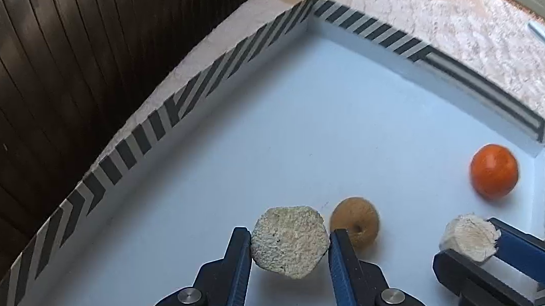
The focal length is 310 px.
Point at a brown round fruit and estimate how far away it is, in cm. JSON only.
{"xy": [356, 221], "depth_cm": 13.8}
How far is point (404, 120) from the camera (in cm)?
20.1
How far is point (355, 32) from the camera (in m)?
0.218
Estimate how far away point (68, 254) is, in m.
0.121
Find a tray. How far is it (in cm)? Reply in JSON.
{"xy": [171, 108], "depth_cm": 14.9}
